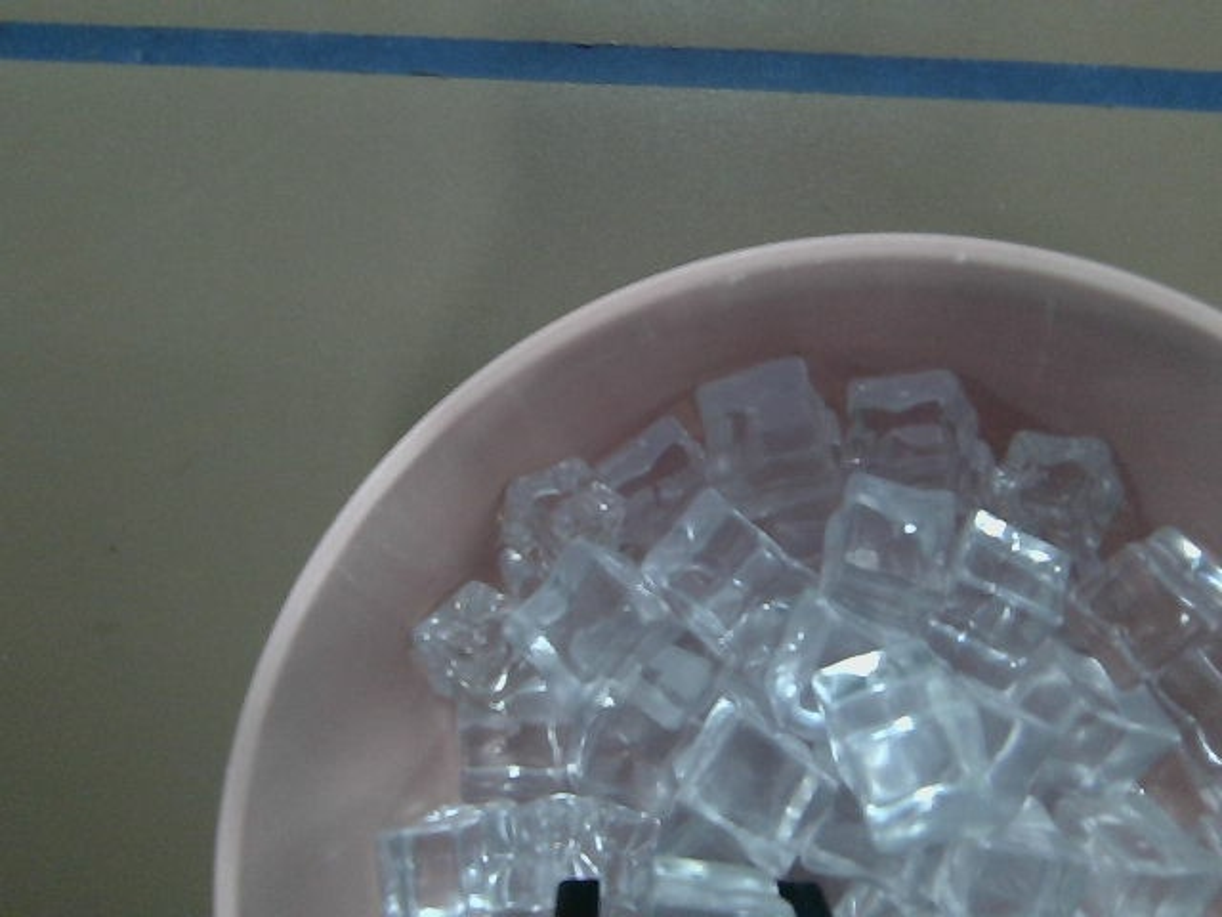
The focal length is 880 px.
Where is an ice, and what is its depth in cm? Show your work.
Pixel: (770, 428)
Opposite edges: (760, 363), (787, 549)
Apparent size = sqrt((787 - 760)^2 + (549 - 363)^2) = 188 px
Real size ≈ 3.7 cm
Depth = focal length * real size / apparent size = 880 * 3.7 / 188 = 17.3 cm
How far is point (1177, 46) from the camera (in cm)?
21.8
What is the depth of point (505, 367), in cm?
13.0
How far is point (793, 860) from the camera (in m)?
0.165
